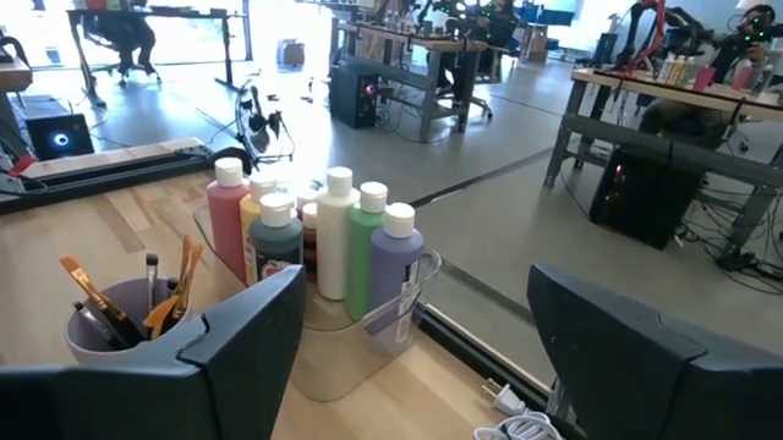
What lateral offset separates the small pink bottle at (x=229, y=187) from the gripper's fingertips? Roughly is fine.
Left 18 centimeters
What lateral offset separates the cup at (x=77, y=331) from the gripper's fingertips? Roughly is fine.
Left 22 centimeters
distance from fingertips to the white cap at (x=400, y=213)? Roughly is fine.
Approximately 25 centimeters
Please find the distance between the purple bottle at (x=395, y=238) and the gripper's fingertips. Roughly is fine.
Approximately 26 centimeters
The cup at (x=77, y=331) relative to the end effector axis, up/down, as seen from the wrist camera? Roughly is fine.
Down 11 centimeters
